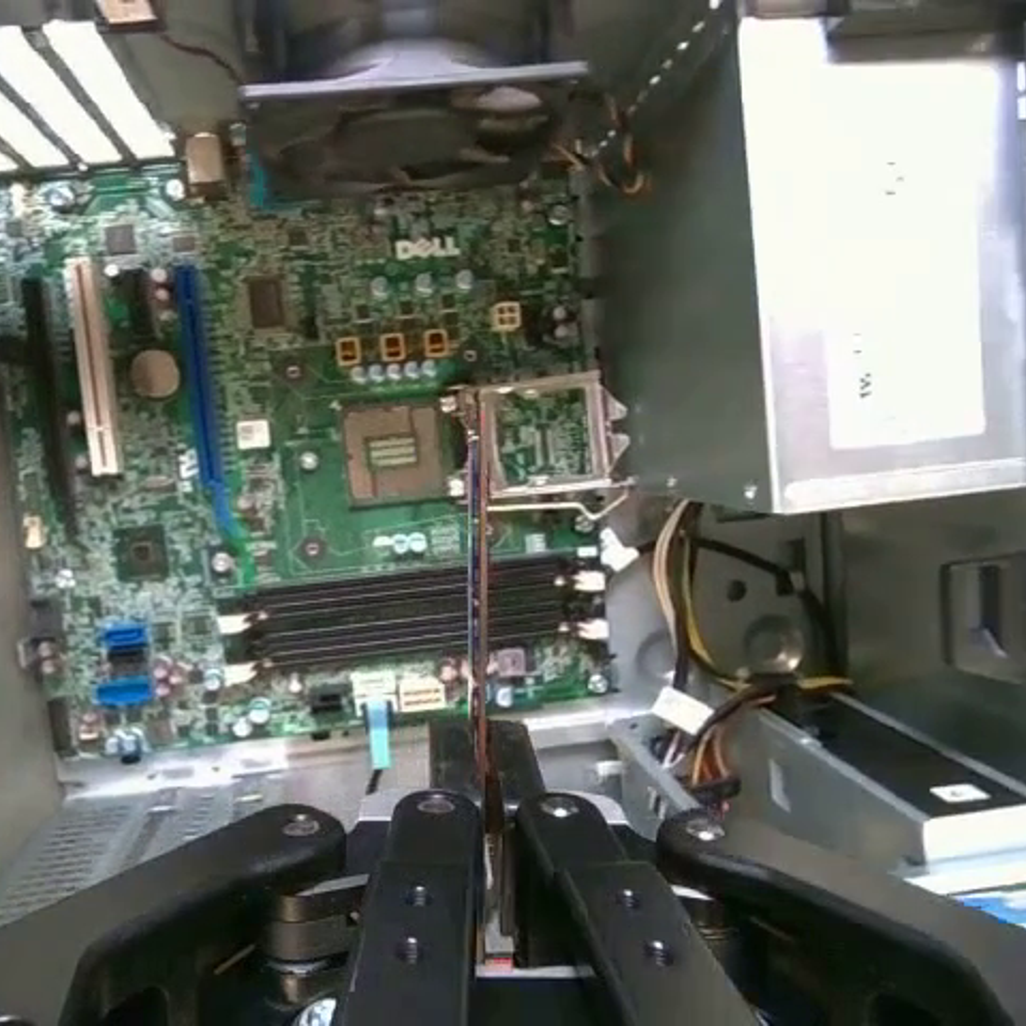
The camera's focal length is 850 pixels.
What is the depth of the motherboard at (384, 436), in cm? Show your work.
True size ≈ 24.8 cm
Edge pixels: (15, 475), (613, 412)
Apparent size = √((613 − 15)² + (475 − 412)²) = 601 px
Depth = focal length × true size / apparent size = 850 × 24.8 / 601 = 35.1 cm
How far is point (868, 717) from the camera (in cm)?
31.7
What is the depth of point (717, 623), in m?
0.39
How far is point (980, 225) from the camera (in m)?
0.23
